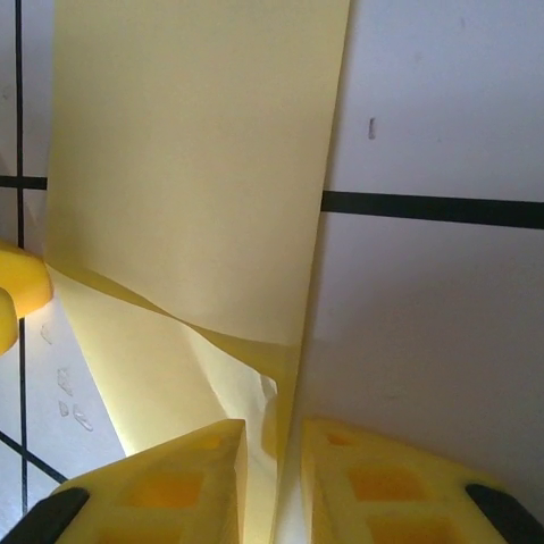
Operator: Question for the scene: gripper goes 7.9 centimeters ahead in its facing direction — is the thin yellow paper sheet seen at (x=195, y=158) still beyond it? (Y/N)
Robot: N
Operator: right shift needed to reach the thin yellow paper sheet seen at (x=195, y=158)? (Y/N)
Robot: N
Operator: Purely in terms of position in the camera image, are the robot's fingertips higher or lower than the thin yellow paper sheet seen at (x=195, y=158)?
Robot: lower
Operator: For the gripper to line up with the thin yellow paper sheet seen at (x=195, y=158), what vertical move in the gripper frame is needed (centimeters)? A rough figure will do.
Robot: 5 centimeters up
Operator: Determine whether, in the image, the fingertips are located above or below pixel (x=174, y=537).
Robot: above
